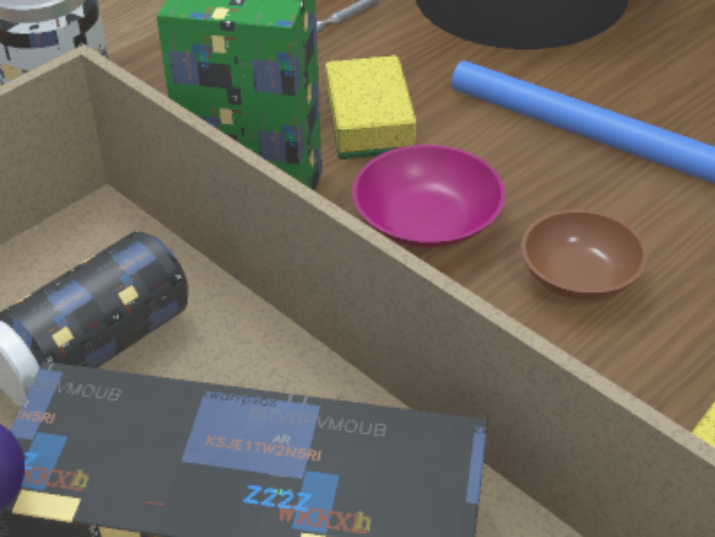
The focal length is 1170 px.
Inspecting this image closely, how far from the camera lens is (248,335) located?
0.774 meters

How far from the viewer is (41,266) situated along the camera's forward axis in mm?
825

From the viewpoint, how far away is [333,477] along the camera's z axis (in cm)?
60.1

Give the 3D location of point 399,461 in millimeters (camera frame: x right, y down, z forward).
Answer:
(21, 100, 609)

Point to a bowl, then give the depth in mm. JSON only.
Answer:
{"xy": [429, 195], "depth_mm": 875}

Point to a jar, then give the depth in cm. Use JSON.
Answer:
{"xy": [85, 312], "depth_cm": 71.2}

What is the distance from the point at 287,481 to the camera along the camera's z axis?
0.600 m

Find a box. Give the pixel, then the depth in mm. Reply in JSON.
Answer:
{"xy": [248, 62], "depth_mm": 767}

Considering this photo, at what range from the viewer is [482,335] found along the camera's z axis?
2.076ft

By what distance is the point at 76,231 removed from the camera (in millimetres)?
852

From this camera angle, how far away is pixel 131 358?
0.759 metres

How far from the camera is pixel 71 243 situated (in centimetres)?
84.2
